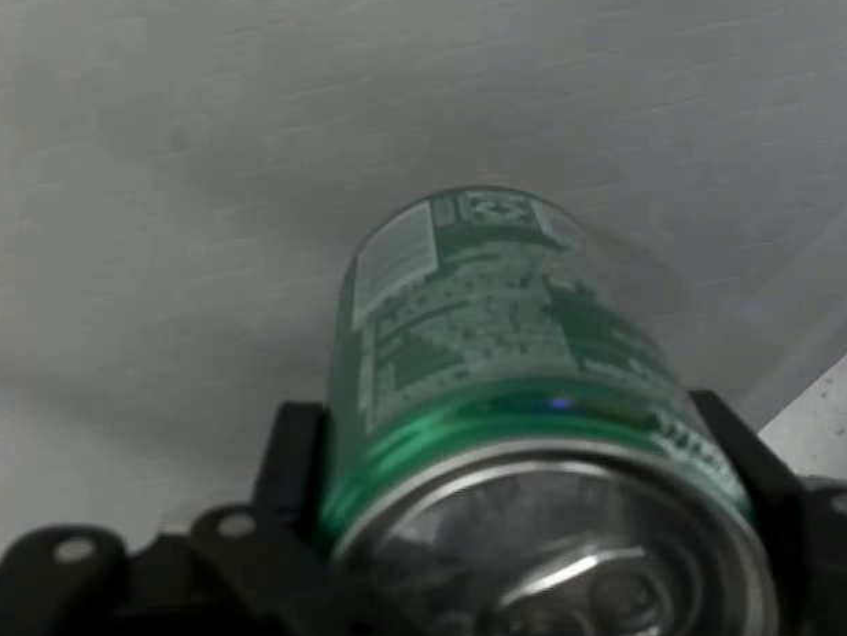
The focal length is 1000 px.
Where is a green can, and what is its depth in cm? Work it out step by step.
Location: (536, 504)
Edge pixels: (329, 445), (704, 425)
Apparent span = √((704 − 329)² + (445 − 425)²) = 376 px
True span ≈ 5.0 cm
Distance from the camera = focal length × true span / apparent span = 1000 × 5.0 / 376 = 13.3 cm
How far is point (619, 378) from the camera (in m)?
0.133
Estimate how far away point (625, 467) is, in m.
0.122
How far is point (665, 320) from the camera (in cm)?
26.5
